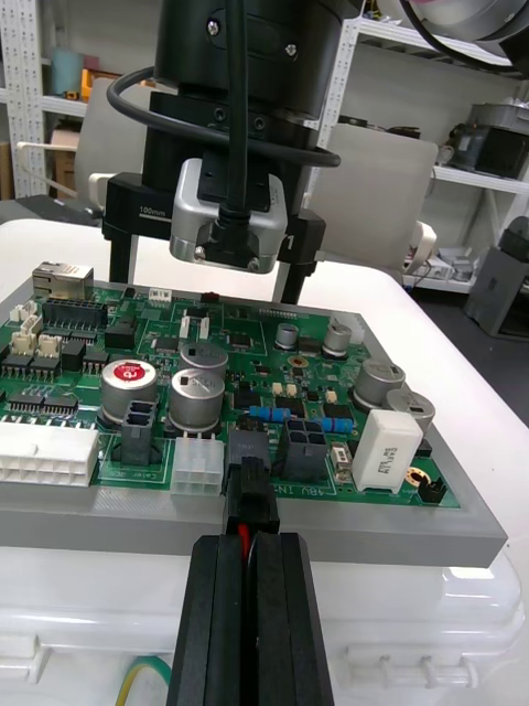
If the white block at <386, 451> is dragged toward the black socket, which side of the white block at <386, 451> trails, left or right?
Answer: Right.
With only leftward moves allowed in the camera's view, which of the white block at <386, 451> or the black socket should be moved to close the gap between them?
Answer: The white block.
